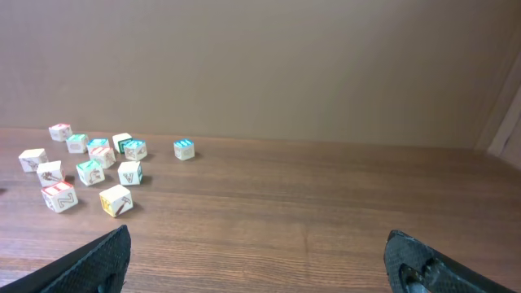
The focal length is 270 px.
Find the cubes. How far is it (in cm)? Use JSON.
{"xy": [89, 170], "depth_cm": 43.3}
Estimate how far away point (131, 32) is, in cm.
55.0
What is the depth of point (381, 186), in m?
0.476
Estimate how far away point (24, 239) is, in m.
0.328
